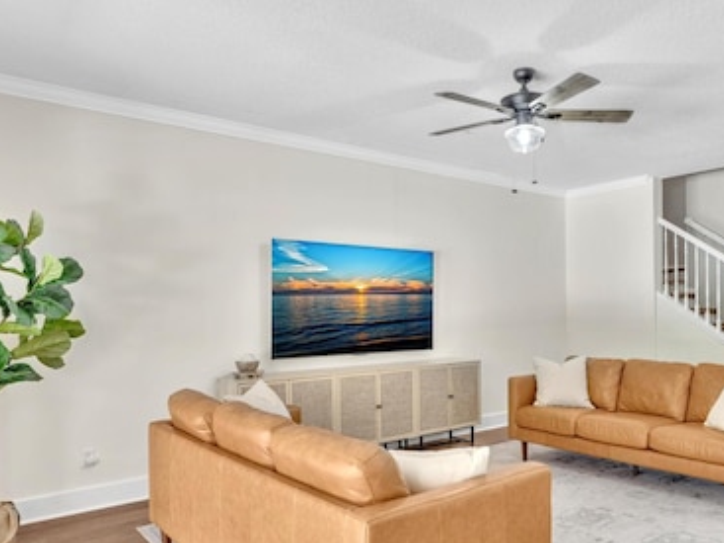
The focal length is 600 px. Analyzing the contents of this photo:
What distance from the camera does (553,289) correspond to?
7.04 m

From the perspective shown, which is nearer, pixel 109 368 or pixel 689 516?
pixel 689 516

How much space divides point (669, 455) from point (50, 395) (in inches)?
160

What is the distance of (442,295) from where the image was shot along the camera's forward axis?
599cm

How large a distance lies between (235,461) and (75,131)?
9.18 ft

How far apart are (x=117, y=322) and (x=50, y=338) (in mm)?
853

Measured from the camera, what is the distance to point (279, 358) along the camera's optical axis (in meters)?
4.92

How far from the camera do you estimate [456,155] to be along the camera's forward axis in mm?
5703

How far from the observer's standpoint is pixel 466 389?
550 centimetres

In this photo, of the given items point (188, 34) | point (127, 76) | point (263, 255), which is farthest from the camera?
point (263, 255)

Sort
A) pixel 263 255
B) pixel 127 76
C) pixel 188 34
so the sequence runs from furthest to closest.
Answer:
pixel 263 255 > pixel 127 76 > pixel 188 34

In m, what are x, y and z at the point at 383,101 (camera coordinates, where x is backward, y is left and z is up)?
(-4.27, -0.17, 1.17)

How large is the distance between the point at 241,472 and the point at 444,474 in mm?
805

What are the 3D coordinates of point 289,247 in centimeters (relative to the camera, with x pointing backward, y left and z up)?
(-500, 57, 18)

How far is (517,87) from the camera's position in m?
3.90

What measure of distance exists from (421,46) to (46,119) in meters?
2.47

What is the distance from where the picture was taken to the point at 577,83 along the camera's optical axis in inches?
114

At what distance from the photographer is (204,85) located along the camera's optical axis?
4.07 m

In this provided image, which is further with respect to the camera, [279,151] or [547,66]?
[279,151]

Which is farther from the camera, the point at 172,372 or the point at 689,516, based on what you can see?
the point at 172,372

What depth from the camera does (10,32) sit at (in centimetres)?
342

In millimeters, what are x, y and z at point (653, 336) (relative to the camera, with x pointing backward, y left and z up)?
(-6241, -3230, -717)

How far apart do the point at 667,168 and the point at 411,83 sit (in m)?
3.55
